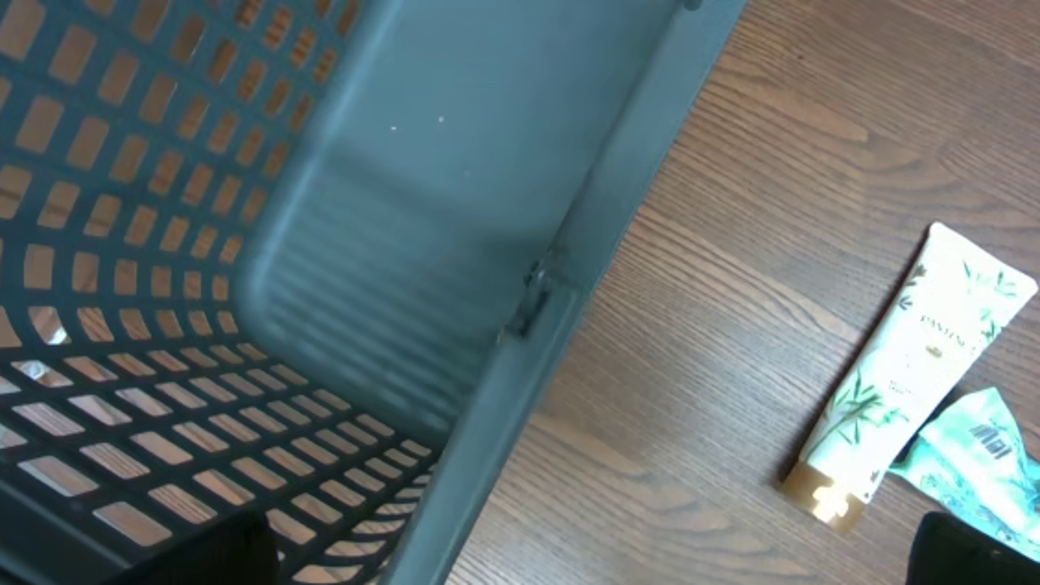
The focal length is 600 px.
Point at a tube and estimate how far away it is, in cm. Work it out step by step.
Pixel: (963, 294)
Opposite edges: (823, 521), (986, 254)
Size in the image = √((986 - 823)² + (521 - 254)²) = 313 px
Physical size ≈ 21.2 cm
Depth = focal length · physical size / size in the image = 600 · 21.2 / 313 = 40.6 cm
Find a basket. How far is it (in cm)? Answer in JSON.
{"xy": [319, 183], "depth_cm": 46.3}
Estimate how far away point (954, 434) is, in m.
0.384
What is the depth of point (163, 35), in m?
0.312
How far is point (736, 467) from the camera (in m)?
0.423
